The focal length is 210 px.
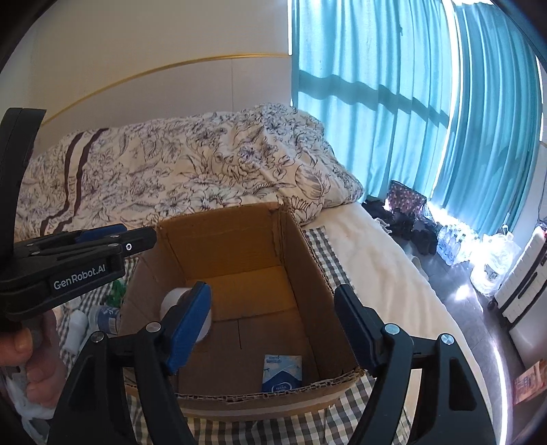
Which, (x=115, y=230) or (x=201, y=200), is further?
(x=201, y=200)

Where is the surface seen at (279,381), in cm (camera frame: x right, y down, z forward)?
(0.8, 19.7, 22.5)

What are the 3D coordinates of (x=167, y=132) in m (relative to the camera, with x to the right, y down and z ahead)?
(-0.388, -0.357, 0.644)

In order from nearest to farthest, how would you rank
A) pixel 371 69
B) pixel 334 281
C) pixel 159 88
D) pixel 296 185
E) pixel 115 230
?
1. pixel 115 230
2. pixel 334 281
3. pixel 296 185
4. pixel 159 88
5. pixel 371 69

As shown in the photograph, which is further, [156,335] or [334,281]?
[334,281]

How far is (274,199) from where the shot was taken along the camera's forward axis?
477mm

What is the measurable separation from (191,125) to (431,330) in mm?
890

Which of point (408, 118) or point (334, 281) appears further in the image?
point (408, 118)

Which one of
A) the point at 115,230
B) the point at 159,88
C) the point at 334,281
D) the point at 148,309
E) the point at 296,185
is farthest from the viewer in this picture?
the point at 159,88

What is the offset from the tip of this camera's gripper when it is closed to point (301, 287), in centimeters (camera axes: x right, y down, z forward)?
(4.1, 5.0, 18.1)

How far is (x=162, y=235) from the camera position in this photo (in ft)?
1.044

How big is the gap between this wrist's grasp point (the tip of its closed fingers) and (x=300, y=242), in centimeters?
15.3

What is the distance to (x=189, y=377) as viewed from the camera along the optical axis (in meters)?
0.246

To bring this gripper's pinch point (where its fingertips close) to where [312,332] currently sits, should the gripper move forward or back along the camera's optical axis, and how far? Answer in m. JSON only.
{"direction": "forward", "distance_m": 0.141}

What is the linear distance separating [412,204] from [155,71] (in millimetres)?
2101

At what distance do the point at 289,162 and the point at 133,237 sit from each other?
17.42 inches

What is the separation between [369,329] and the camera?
81 millimetres

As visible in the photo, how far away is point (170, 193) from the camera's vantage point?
0.531 metres

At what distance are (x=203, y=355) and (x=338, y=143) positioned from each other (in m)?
1.425

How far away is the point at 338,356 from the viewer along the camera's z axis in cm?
18.3

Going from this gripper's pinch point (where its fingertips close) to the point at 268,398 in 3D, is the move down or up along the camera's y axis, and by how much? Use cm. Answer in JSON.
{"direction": "down", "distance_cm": 8.7}

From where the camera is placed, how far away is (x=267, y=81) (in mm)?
963

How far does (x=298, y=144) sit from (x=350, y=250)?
36.7 cm

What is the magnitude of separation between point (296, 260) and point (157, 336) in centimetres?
25.2

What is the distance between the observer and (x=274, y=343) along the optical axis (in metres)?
0.295

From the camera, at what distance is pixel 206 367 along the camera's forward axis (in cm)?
26.1

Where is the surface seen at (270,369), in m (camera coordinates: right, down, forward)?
(-0.003, 0.187, 0.240)
